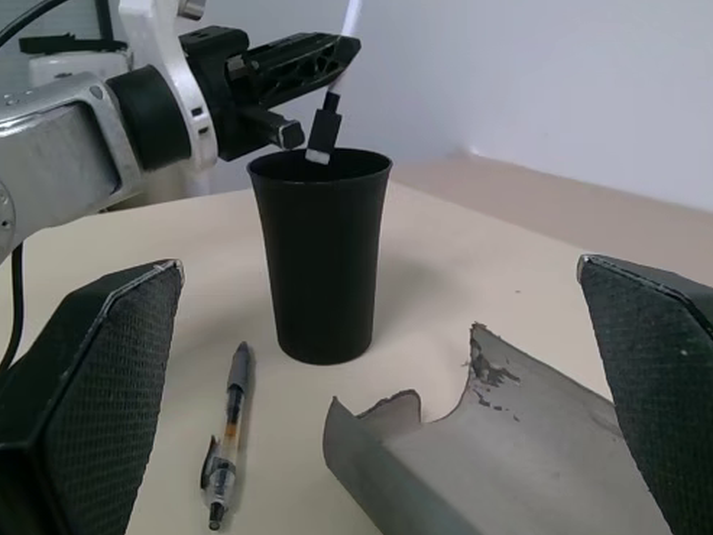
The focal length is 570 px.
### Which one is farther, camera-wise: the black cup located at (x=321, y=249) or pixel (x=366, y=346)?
pixel (x=366, y=346)

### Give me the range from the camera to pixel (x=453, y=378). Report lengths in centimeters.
32.6

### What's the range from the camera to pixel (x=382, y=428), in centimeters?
27.2

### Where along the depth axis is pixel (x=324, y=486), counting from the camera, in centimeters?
25.2

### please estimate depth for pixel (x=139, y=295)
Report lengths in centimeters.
8.0

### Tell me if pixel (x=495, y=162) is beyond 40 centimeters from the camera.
yes

